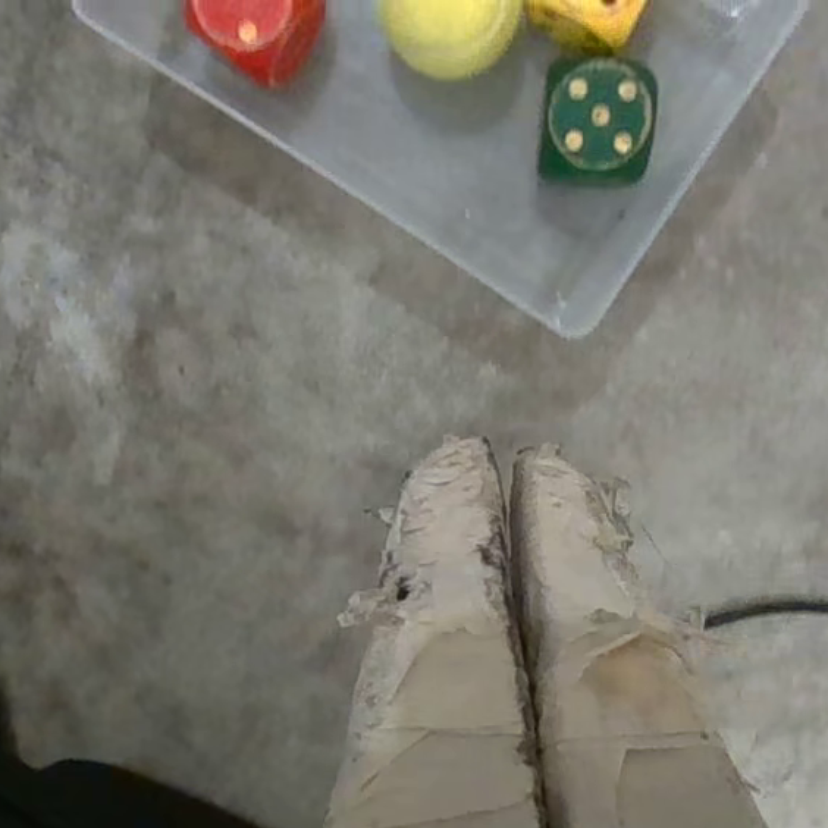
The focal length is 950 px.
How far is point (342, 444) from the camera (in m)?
0.514
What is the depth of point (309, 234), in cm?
49.0
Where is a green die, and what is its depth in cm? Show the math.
Pixel: (604, 90)
Endpoints: (543, 116), (654, 125)
Apparent size = sqrt((654 - 543)**2 + (125 - 116)**2) = 111 px
Actual size ~ 5.0 cm
Distance from the camera = focal length * actual size / apparent size = 950 * 5.0 / 111 = 42.8 cm
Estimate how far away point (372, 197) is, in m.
0.483
